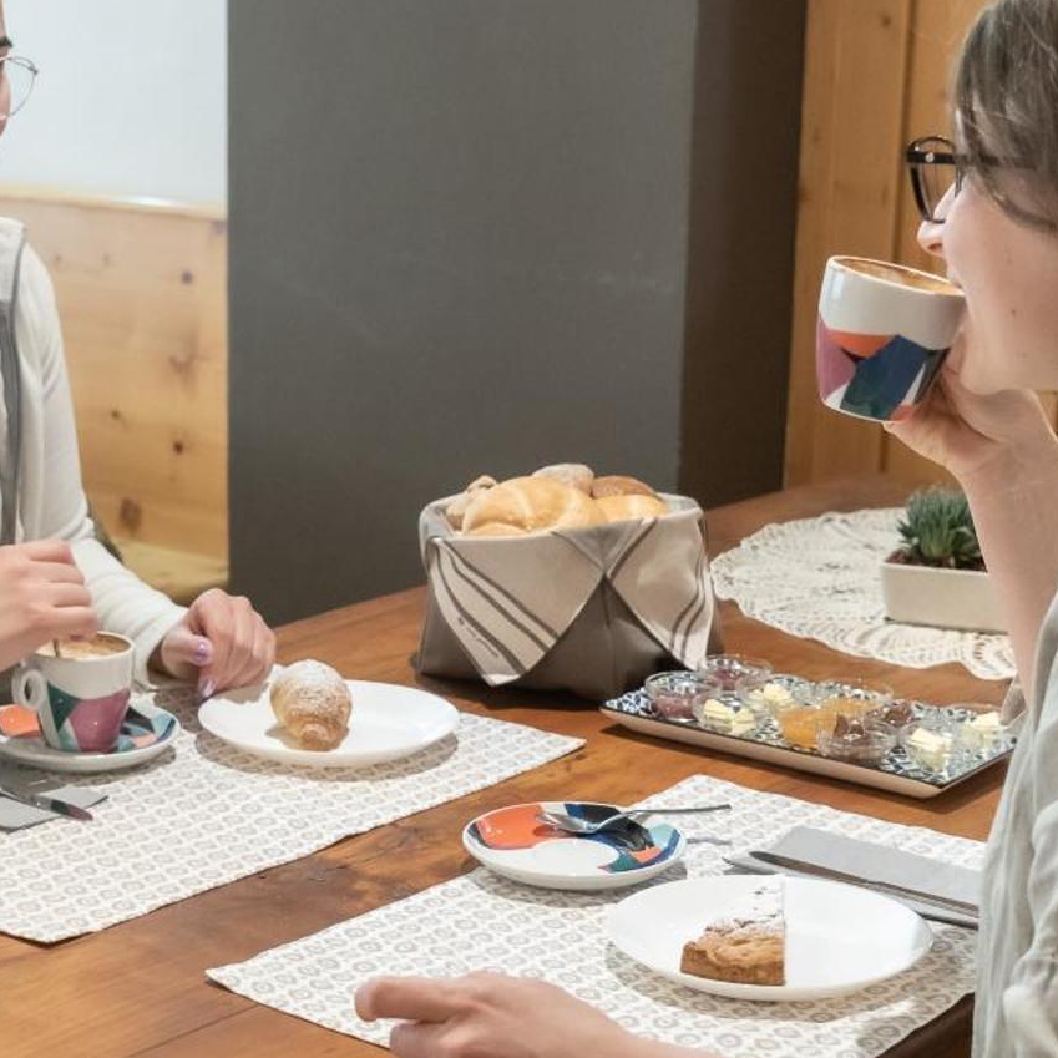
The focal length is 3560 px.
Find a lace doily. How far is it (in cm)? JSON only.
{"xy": [843, 593], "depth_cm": 245.4}
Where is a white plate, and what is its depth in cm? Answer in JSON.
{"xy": [815, 932], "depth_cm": 179.5}
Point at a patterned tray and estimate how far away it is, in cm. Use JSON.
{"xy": [808, 760], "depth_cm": 204.5}
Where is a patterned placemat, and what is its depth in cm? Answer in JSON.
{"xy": [125, 838], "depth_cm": 192.0}
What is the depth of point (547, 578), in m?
2.15
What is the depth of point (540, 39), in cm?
289.0
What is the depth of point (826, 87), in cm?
294.8
